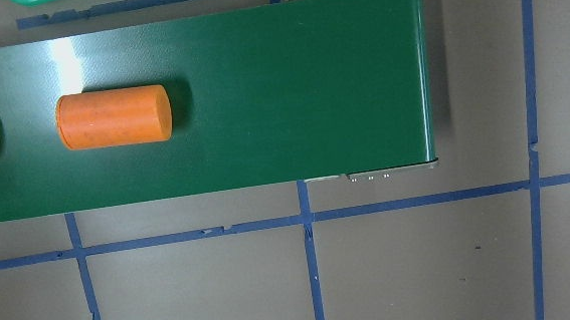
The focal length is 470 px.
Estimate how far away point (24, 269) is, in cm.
50.4
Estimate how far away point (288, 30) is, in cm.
38.0
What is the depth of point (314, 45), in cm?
38.2
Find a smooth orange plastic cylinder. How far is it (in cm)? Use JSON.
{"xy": [133, 114], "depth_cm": 36.7}
